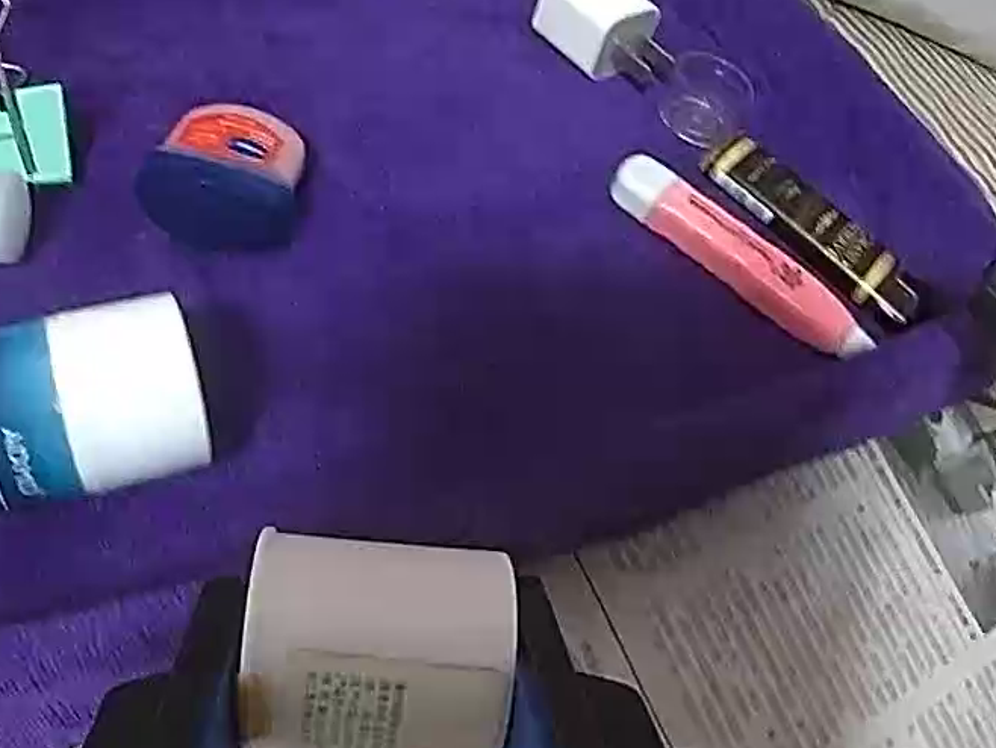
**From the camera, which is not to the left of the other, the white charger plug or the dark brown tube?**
the dark brown tube

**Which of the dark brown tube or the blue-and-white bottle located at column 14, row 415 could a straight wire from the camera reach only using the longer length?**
the dark brown tube

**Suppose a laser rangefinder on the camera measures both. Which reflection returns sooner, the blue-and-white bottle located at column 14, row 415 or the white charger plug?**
the blue-and-white bottle

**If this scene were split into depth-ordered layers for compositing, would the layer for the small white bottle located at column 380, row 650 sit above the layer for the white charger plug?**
yes

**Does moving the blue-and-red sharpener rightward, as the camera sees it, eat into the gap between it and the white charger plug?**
yes

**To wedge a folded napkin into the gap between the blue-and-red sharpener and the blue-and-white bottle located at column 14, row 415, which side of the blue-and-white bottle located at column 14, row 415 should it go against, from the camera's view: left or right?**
right

